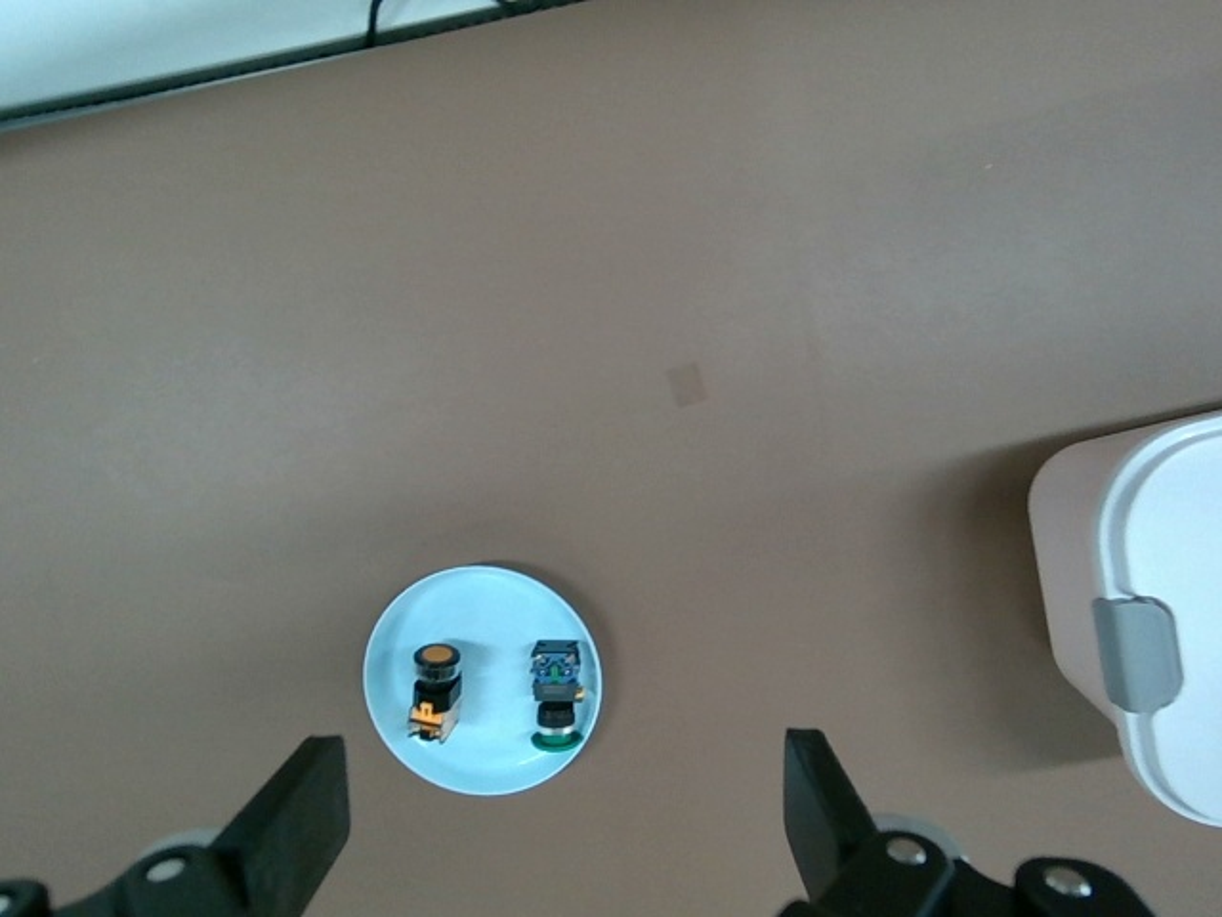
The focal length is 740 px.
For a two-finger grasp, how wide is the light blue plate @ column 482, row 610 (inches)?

About 7.2 inches.

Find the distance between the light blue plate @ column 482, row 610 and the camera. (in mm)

About 575 millimetres.

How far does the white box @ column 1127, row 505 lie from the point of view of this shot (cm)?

About 39.4 centimetres.

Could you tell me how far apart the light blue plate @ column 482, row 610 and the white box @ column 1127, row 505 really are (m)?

About 0.430 metres.

